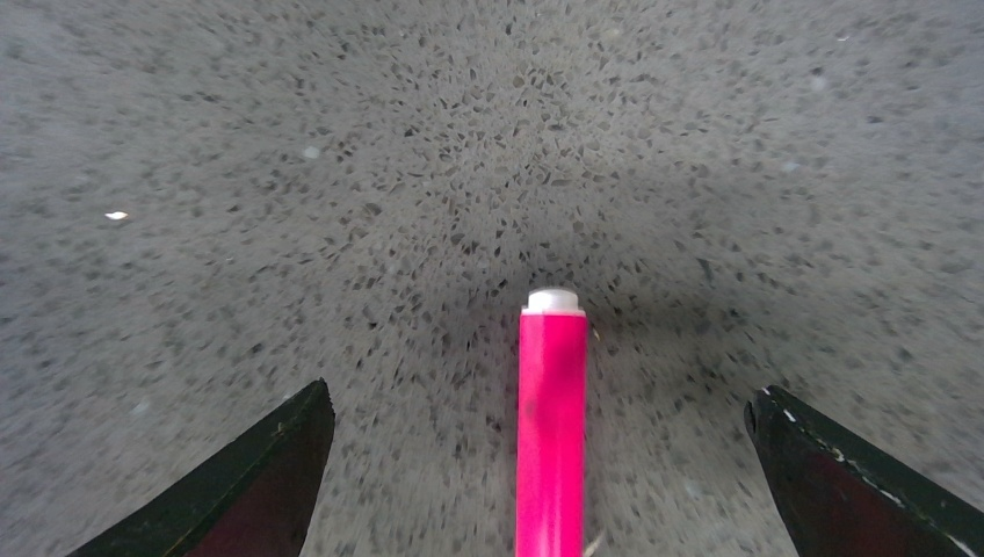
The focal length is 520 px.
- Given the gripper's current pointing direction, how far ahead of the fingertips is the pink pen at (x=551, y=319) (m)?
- 0.017 m
